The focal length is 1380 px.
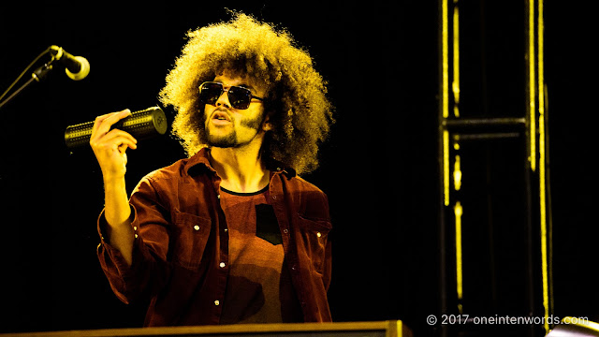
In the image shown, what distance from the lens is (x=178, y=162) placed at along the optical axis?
20.9ft

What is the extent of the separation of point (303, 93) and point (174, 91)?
2.30ft

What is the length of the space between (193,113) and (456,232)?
324 cm

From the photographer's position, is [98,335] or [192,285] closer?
[98,335]

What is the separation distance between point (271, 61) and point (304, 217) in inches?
48.1

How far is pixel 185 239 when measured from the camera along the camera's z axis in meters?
5.78

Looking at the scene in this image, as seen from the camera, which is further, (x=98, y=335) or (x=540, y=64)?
(x=540, y=64)

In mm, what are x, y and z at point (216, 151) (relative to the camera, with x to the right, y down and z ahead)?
(-396, -83, 6598)

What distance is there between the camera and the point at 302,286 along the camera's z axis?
5684mm

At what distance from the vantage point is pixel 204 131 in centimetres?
732

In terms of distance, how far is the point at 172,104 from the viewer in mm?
7504

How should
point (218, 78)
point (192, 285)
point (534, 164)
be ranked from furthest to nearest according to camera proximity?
1. point (218, 78)
2. point (192, 285)
3. point (534, 164)

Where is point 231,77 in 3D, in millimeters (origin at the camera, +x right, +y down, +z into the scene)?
(-334, -449, 6789)

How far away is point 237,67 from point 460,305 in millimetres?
2849

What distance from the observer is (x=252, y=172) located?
650 centimetres

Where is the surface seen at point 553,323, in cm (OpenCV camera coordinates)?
(85, 52, 464)

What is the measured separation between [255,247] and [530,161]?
1.68m

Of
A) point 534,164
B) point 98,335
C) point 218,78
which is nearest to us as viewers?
point 98,335

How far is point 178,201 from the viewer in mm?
5984

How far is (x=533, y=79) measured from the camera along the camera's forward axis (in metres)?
4.51

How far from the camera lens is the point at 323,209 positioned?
6.61m

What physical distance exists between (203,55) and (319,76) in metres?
0.62

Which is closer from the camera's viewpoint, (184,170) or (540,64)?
(540,64)
